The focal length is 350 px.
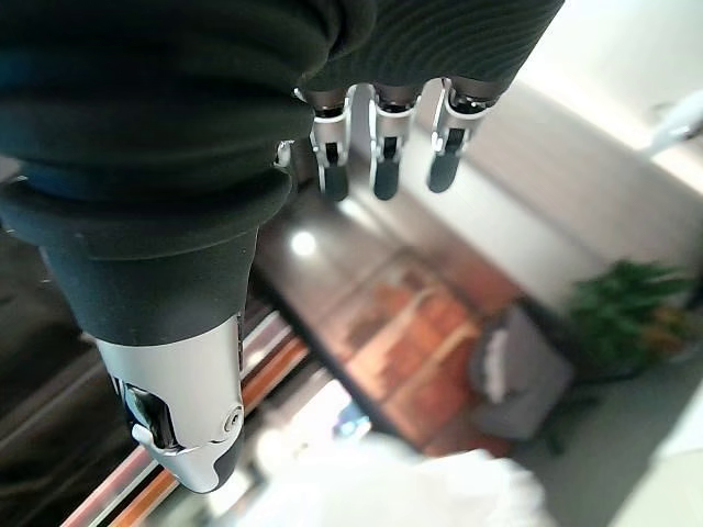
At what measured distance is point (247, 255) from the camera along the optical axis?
8.6 centimetres

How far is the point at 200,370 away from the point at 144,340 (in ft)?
0.056

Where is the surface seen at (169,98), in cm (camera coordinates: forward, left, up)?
(4.6, 2.2, 2.4)

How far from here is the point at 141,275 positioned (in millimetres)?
70

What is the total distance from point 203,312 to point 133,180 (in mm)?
36

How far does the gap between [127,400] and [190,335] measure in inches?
1.17

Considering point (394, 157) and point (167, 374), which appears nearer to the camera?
point (167, 374)

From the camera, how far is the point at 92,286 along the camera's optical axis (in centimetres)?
7.1

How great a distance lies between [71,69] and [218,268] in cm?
4.3

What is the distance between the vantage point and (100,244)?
0.059 metres

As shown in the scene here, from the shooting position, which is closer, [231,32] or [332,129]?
[231,32]

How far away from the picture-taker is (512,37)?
7.6 centimetres

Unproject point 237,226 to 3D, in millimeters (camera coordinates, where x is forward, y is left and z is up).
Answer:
(69, 20, 11)

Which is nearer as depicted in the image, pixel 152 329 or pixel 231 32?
pixel 231 32

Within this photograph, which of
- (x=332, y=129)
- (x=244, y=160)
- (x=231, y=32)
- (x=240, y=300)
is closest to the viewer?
(x=231, y=32)

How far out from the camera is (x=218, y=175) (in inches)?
2.45

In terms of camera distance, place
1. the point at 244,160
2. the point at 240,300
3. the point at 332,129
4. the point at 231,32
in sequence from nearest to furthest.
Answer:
the point at 231,32, the point at 244,160, the point at 240,300, the point at 332,129

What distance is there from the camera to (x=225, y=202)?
2.61 inches

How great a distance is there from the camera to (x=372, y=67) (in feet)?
0.277

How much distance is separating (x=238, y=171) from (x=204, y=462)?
8.8 cm

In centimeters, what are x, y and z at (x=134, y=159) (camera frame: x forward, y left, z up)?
(5.1, 3.0, 1.8)

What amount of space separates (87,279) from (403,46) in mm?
84

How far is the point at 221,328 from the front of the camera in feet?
0.291
